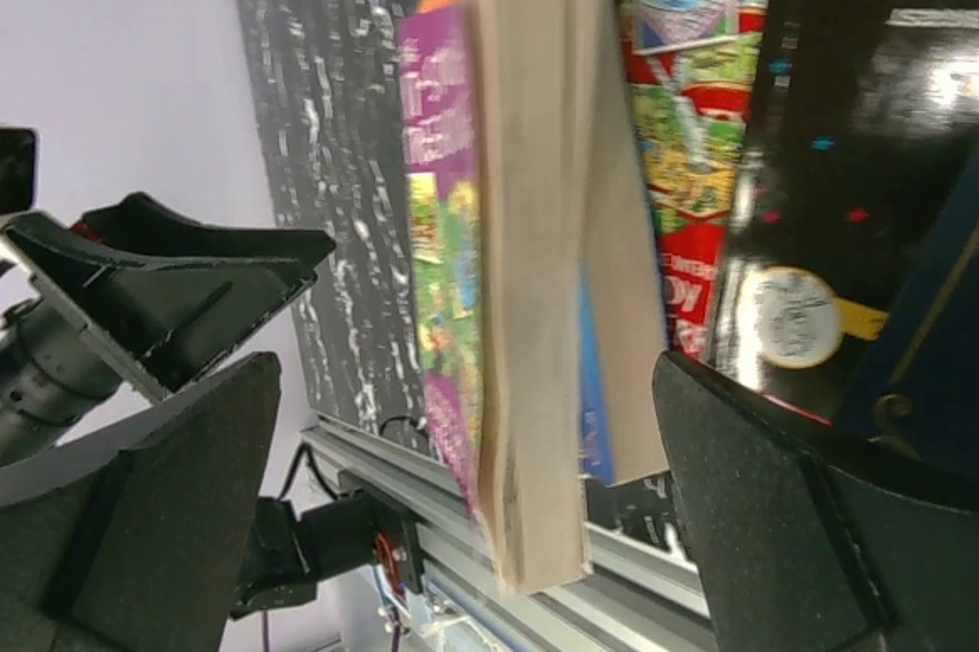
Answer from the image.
(1) Sliding the back cover seen at (878, 84) straight sideways out of the frame, which way is the shorter trip, left or right?
Solution: Right.
(2) If the image centre were the origin and the x-axis pointed left, would the back cover seen at (878, 84)'s x value be positive or negative?
Solution: Negative.
